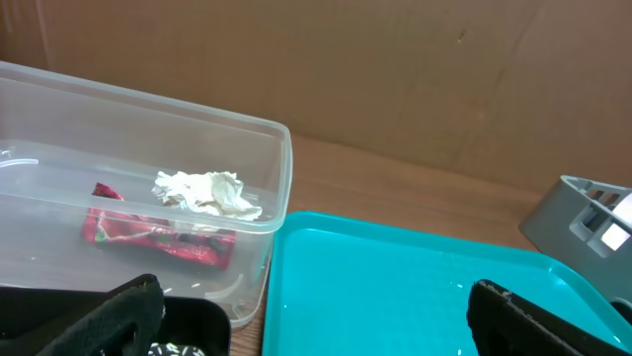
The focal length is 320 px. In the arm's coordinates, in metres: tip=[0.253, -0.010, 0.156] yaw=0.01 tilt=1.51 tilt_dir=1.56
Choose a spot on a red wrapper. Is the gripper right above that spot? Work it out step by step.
Red wrapper: pixel (215, 251)
Spot straight below the gripper: below the picture
Gap right in the picture ~ -0.048 m
Gap up in the picture ~ 0.112 m
Picture right, in the arm's axes = (cos(yaw), sin(yaw)) = (cos(0.01), sin(0.01)) = (1.000, 0.010)
Picture up, in the arm's axes = (-sin(yaw), cos(yaw)) = (-0.010, 1.000)
Move = gap right * picture right + gap up * picture up = -0.048 * (1.000, 0.010) + 0.112 * (-0.010, 1.000) = (-0.049, 0.112) m
Target = tip + move = (0.253, -0.010) + (-0.049, 0.112) = (0.204, 0.102) m
Distance to move = sqrt((-0.049)**2 + 0.112**2) = 0.122 m
Lined up (within 0.02 m)? 0.122 >= 0.02, so no
